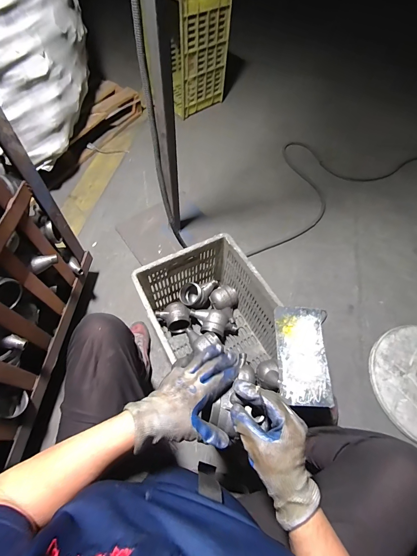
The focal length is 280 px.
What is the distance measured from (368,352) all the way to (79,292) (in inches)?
39.53

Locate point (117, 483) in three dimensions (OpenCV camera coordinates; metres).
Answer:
(-0.100, 0.226, 0.308)

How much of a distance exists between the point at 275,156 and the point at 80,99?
95.0 centimetres

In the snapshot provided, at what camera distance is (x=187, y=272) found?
0.93m

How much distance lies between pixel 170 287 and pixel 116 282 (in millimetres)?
243

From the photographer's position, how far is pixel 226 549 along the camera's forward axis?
0.860 ft

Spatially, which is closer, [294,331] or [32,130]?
[294,331]

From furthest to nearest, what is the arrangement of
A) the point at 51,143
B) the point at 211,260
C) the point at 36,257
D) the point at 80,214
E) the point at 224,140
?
the point at 224,140 → the point at 80,214 → the point at 51,143 → the point at 211,260 → the point at 36,257

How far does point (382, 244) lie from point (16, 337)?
1.43 m

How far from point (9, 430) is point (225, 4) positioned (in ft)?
5.89

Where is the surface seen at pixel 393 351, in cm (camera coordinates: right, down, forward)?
(63.7, 25.2, 96.3)

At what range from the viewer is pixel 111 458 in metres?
0.35

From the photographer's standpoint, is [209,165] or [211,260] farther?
[209,165]

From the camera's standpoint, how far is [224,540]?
0.27m

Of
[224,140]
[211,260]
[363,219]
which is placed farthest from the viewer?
[224,140]

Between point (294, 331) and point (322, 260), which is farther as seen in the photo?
point (322, 260)

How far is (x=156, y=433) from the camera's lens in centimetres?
36.6

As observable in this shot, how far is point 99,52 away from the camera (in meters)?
1.84

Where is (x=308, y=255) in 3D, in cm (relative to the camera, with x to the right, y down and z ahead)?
(41.4, -9.4, 115.8)

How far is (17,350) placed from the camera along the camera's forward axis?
651 mm

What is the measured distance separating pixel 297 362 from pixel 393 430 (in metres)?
0.45

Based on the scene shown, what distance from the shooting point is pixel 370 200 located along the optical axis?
4.637 feet

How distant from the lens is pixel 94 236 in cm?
117.3
